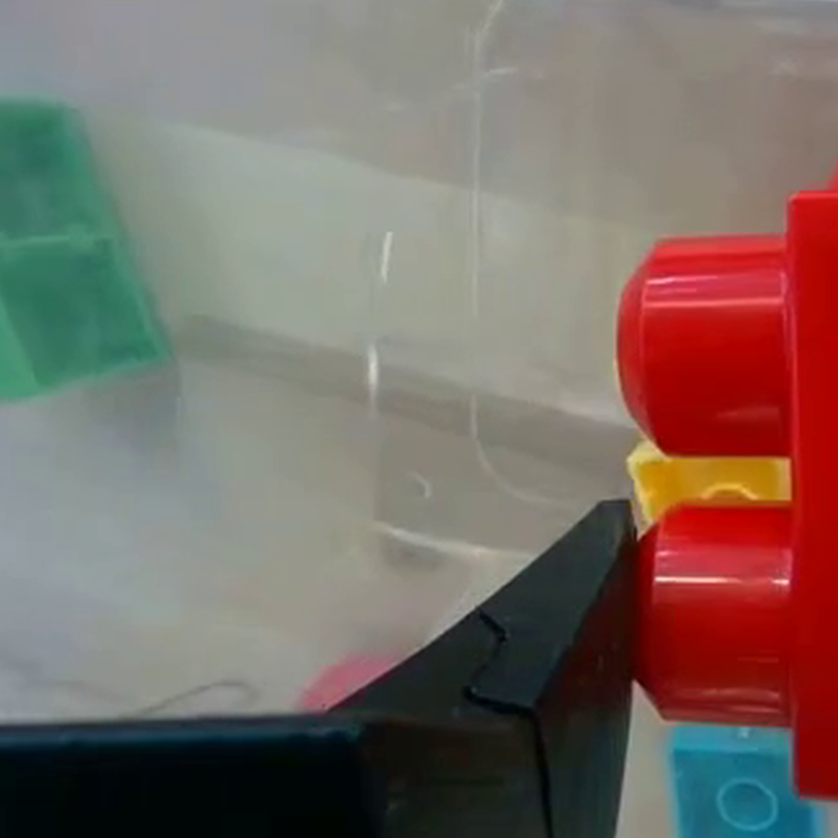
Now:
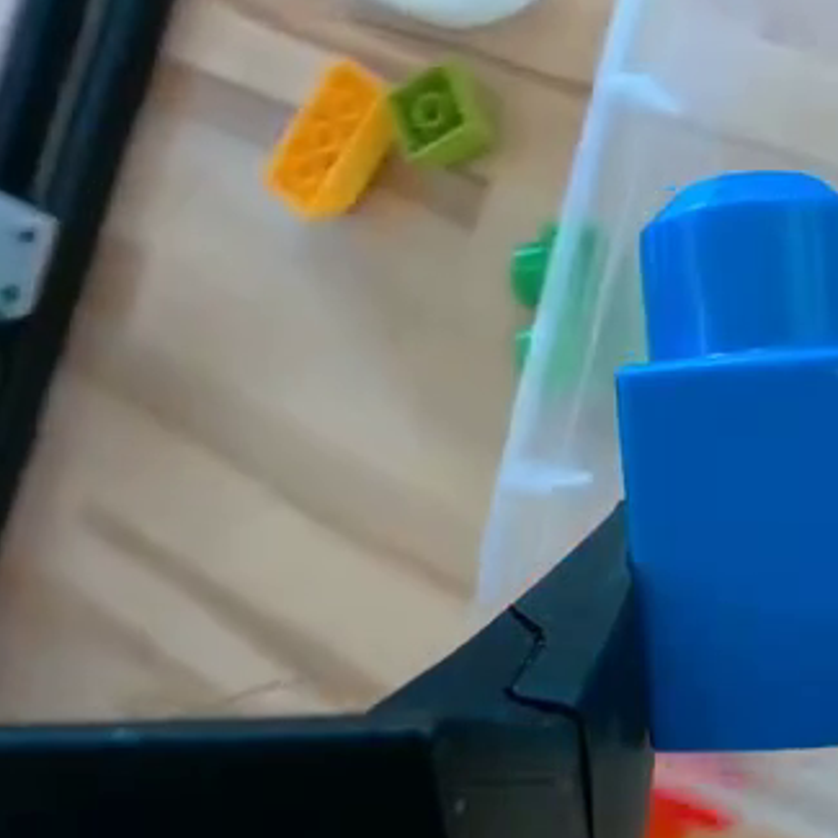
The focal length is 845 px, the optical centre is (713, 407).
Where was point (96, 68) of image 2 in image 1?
out of view
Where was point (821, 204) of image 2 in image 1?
moved
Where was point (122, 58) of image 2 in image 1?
out of view
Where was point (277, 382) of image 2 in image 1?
out of view
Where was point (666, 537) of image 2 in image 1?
moved
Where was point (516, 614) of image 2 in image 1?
on the gripper
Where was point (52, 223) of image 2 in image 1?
out of view
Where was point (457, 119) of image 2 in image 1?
out of view
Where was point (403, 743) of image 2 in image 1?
on the gripper
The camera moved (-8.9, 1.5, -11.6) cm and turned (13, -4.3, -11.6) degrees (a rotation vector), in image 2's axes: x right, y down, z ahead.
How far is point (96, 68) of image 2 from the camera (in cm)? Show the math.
Match in image 1: out of view, so can't triangulate
Estimated depth ≈ 39.9 cm
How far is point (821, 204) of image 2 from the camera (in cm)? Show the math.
Match in image 1: it moved, so can't triangulate
Estimated depth ≈ 8.9 cm
